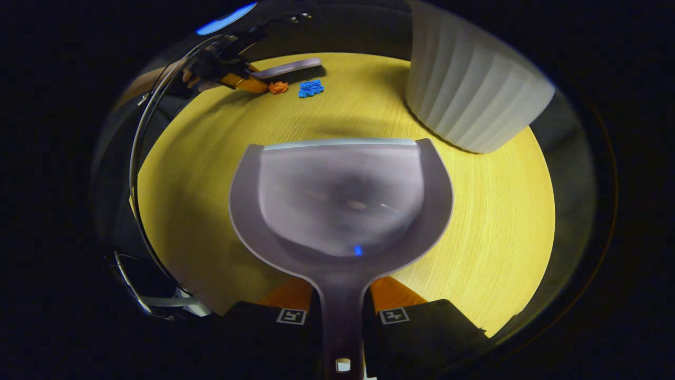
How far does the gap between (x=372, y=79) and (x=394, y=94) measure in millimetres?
70

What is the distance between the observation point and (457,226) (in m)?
0.138

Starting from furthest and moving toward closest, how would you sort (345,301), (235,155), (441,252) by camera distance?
(235,155), (441,252), (345,301)

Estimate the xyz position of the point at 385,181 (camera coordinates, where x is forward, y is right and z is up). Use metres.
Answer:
(0.153, 0.044, 0.014)

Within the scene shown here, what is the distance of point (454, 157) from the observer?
0.168m

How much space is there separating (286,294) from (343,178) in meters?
0.121

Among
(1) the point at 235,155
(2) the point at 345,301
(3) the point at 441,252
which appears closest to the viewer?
(2) the point at 345,301

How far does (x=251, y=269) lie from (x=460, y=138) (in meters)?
0.287

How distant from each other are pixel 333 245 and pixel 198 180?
231mm

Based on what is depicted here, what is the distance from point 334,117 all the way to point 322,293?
22.0cm

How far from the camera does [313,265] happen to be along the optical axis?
125mm

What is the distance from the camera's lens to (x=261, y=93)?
0.835 feet

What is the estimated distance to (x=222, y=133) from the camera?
0.221 meters

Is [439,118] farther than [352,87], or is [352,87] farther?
[352,87]

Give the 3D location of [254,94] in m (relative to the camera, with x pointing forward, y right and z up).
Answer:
(0.259, -0.174, 0.235)

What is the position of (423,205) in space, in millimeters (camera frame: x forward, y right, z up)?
(141, 79, -12)

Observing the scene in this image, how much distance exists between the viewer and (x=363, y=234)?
0.141m

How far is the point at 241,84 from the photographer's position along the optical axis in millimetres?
185

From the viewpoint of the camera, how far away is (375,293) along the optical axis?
88 millimetres

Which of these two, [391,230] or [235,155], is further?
[235,155]

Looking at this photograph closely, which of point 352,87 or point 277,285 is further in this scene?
point 352,87

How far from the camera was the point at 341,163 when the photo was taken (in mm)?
160

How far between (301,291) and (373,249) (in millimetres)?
72
